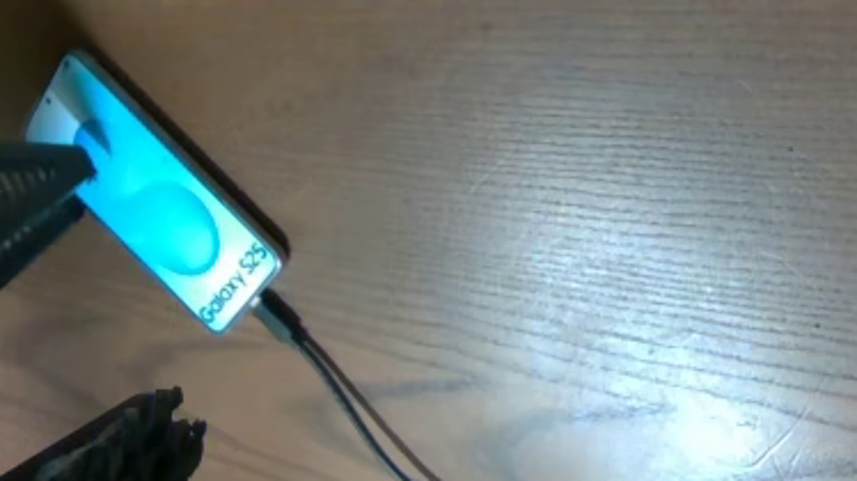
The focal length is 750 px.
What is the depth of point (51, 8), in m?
0.35
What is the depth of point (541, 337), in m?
0.33
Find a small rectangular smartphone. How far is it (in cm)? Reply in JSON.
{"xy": [152, 195], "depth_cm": 35.8}
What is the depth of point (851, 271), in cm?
27.9
